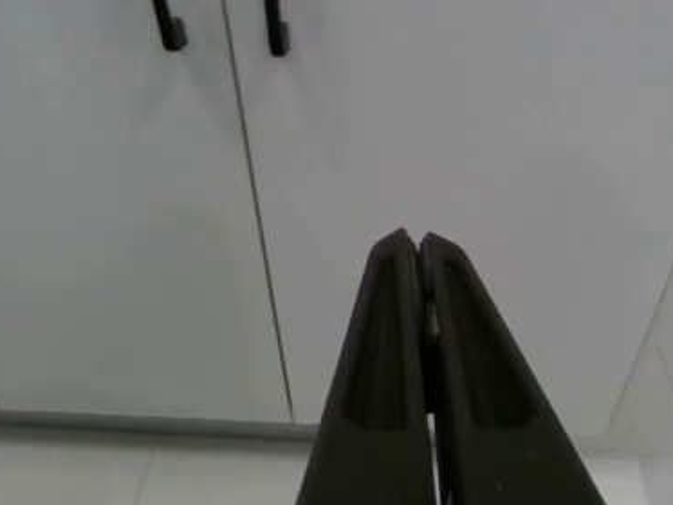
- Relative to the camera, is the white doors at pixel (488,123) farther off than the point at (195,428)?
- No
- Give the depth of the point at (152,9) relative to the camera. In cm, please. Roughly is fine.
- 45 centimetres
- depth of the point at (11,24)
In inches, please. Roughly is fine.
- 19 inches
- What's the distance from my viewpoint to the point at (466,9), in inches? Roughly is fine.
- 17 inches
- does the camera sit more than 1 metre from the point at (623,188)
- No
